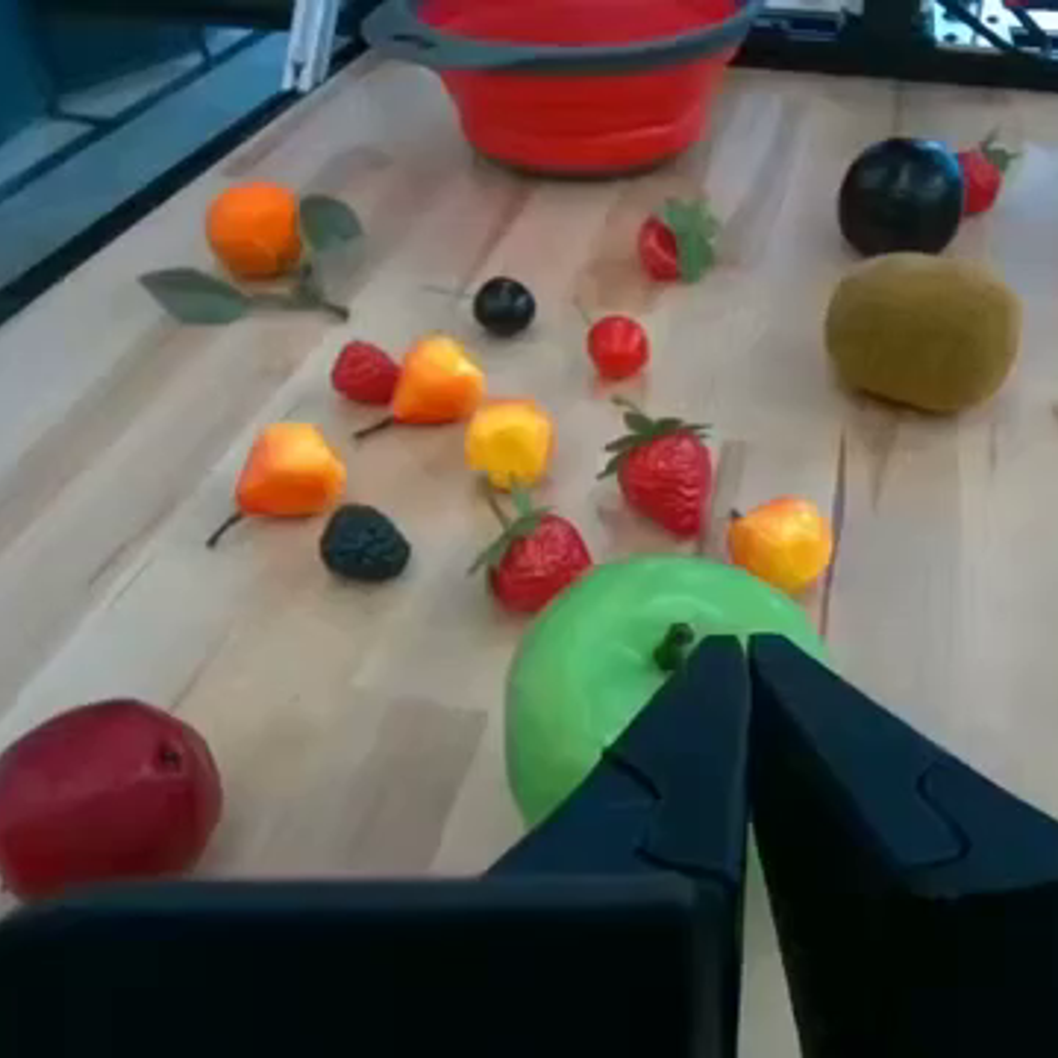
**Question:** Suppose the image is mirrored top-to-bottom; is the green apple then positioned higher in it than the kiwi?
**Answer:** yes

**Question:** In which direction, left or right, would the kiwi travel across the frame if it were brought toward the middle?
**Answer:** left

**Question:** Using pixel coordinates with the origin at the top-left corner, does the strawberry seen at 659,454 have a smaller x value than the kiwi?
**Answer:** yes

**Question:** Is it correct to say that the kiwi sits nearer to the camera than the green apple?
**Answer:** no

